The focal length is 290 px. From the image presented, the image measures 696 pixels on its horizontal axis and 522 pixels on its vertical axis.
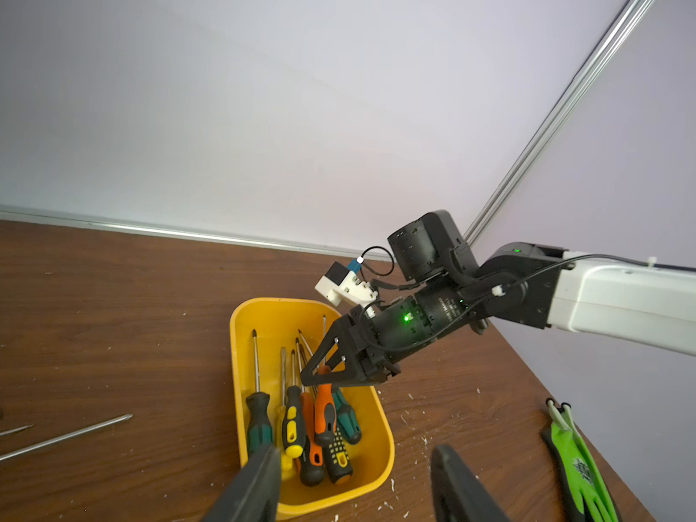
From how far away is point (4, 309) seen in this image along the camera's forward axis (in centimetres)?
33.0

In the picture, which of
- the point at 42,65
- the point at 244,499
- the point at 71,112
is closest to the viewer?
the point at 244,499

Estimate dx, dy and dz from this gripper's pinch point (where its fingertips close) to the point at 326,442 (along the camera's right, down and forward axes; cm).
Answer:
(-2.5, 13.2, 22.3)

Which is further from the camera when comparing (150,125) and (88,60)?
(150,125)

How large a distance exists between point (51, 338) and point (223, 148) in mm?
333

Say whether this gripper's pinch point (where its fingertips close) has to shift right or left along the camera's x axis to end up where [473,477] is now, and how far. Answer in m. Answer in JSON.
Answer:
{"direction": "right", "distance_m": 0.031}

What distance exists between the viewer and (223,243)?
0.56m

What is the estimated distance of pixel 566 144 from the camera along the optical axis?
0.68 m

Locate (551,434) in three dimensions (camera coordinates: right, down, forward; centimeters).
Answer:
(36.8, 29.2, 50.4)

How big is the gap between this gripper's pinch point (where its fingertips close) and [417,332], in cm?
21.8

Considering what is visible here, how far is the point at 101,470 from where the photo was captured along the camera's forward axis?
259 millimetres

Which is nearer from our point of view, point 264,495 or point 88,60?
point 264,495

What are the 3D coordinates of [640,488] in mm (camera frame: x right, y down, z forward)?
(548, 395, 510)

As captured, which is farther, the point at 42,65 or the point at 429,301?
the point at 42,65

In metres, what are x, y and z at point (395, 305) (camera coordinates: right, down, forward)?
(0.052, 0.046, 0.315)

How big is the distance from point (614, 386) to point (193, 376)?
75.7 centimetres

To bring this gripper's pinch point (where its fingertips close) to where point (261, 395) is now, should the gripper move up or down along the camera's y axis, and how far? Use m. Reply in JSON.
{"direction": "down", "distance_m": 0.092}

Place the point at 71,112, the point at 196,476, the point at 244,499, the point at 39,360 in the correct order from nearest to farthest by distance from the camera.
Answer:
the point at 244,499 < the point at 196,476 < the point at 39,360 < the point at 71,112

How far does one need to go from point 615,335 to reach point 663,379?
0.49m

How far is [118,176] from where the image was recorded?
1.556 feet

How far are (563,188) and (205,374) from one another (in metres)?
0.80

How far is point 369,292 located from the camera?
1.182ft

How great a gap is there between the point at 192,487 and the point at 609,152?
2.880 feet

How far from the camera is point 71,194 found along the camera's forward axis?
46.6cm

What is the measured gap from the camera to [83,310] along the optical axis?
14.29 inches

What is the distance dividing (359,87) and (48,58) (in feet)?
1.34

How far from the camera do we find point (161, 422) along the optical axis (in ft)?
1.00
